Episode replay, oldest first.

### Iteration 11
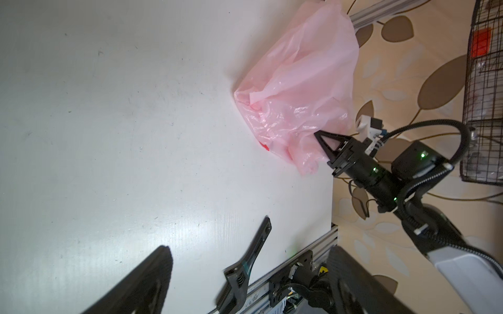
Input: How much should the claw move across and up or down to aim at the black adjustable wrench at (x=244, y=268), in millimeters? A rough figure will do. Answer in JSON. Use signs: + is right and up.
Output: {"right_mm": -12, "up_mm": -270}

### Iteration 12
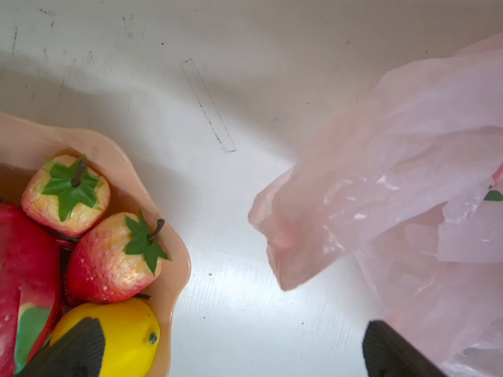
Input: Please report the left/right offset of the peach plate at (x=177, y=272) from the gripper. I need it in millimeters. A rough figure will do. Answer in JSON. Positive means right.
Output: {"right_mm": -43}
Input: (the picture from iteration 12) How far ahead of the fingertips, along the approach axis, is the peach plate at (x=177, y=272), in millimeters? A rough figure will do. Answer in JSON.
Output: {"value_mm": 94}
